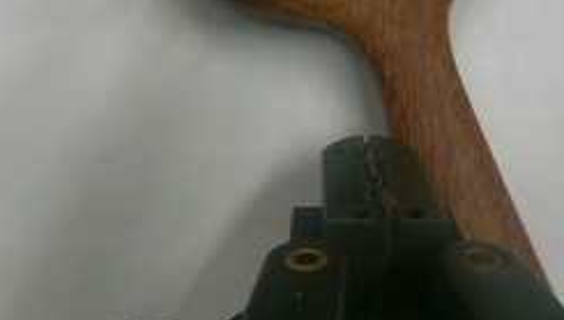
Seen from the camera, the spot at pixel (44, 120) lies at a depth of 0.11 metres.
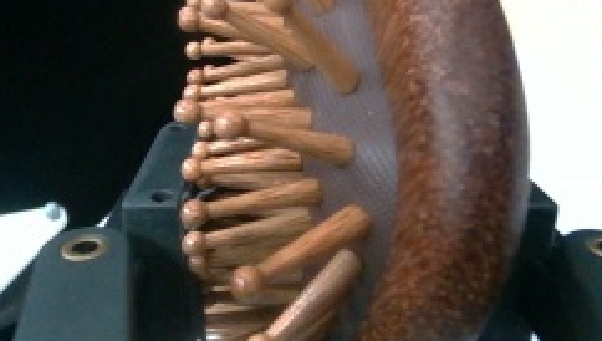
Seen from the camera, the spot at pixel (593, 242) lies at a depth of 0.08 metres.
